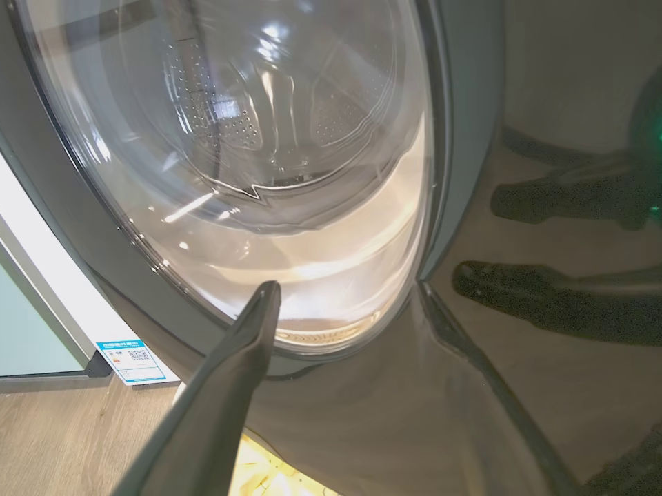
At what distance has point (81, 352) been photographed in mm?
516

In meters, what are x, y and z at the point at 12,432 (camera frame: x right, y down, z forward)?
(-0.532, 0.308, 0.561)

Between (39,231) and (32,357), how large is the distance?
261 mm

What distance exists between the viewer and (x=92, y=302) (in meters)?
0.454

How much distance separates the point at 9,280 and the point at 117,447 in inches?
11.90

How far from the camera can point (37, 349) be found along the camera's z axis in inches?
19.67

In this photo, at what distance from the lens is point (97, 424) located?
0.564 meters

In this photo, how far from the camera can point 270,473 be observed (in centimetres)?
42.1

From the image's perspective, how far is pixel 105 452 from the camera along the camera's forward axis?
0.527 metres

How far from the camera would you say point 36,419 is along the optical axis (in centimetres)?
57.7

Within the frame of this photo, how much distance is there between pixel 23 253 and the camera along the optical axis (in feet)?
1.283

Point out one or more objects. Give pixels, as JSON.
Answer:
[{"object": "clear glass bowl", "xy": [252, 173]}]

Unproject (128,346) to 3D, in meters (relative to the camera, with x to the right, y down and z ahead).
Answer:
(-0.299, 0.146, 0.512)

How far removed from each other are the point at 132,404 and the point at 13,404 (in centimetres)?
22.9

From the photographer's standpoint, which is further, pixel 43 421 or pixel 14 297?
pixel 43 421

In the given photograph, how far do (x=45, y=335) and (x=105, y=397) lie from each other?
0.598 feet
